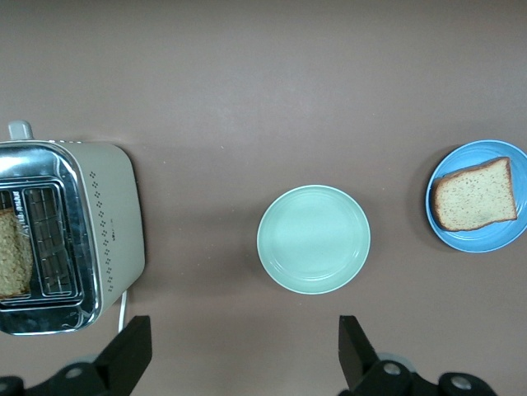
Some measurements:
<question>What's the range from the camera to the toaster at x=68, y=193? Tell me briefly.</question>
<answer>The toaster at x=68, y=193 sits about 15.2 inches away.</answer>
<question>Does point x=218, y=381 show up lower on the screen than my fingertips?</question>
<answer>Yes.</answer>
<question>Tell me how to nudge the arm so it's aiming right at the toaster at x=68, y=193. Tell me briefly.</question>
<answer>9.1 inches left and 2.1 inches up in the tool frame.</answer>
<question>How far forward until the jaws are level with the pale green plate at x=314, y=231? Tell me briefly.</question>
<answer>Approx. 16.2 inches.</answer>
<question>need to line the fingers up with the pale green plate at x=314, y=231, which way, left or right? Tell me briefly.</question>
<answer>I'm going with right.</answer>
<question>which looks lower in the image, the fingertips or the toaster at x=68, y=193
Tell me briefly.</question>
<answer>In the image, the fingertips appear lower than the toaster at x=68, y=193.</answer>
